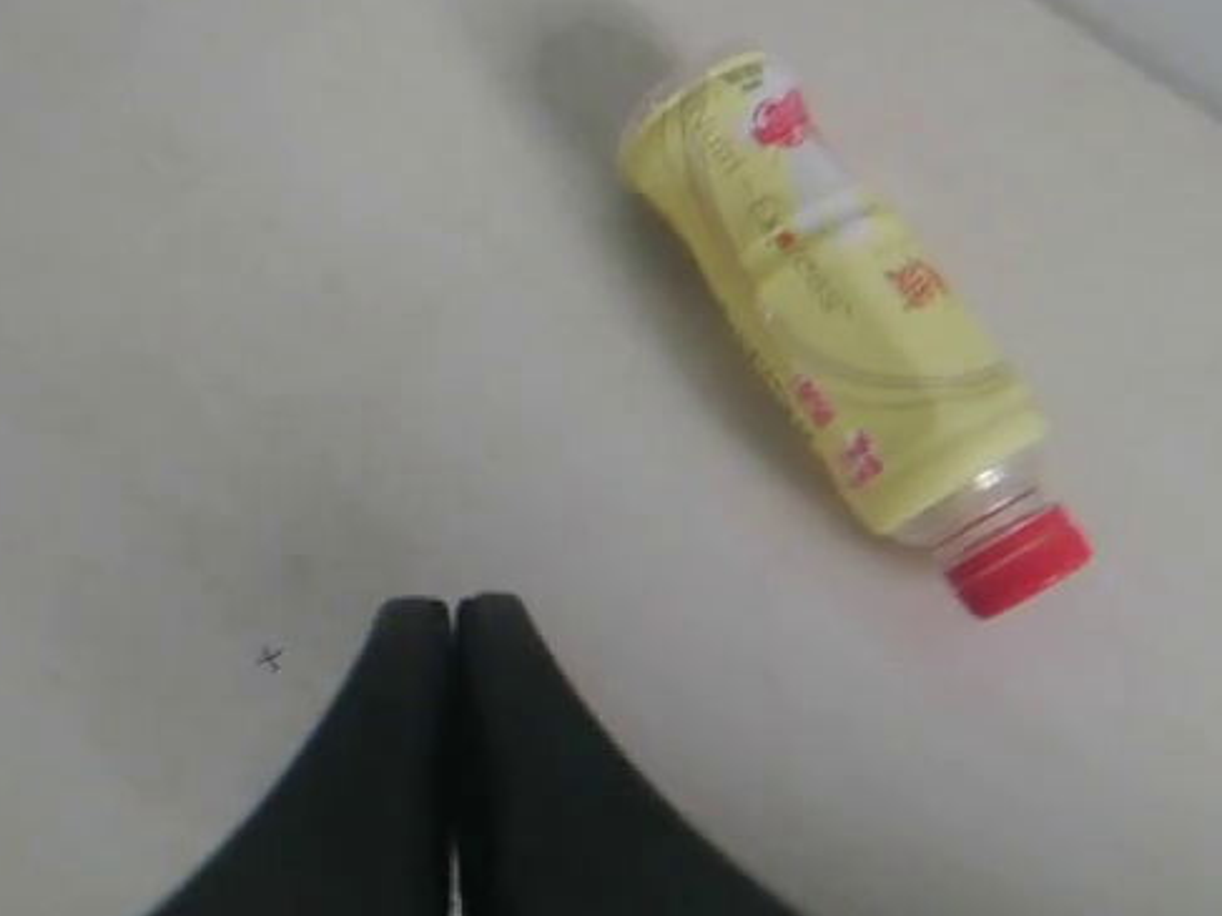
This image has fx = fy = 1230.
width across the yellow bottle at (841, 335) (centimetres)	6
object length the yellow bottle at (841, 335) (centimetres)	20
